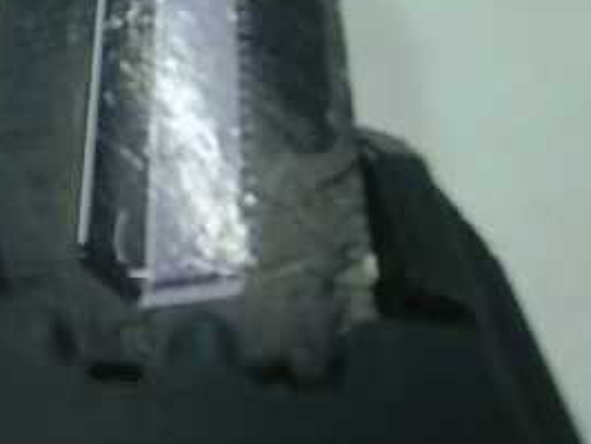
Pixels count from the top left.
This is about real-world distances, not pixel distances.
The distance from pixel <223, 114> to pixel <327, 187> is 0.7 in.
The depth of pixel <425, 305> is 3.2 in.
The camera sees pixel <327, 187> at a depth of 3.5 in.
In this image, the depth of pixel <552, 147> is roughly 5.7 in.
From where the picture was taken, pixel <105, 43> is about 3.6 in away.
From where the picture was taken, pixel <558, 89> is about 6.0 in away.
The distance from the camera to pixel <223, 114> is 3.5 in.
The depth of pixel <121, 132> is 3.4 in.
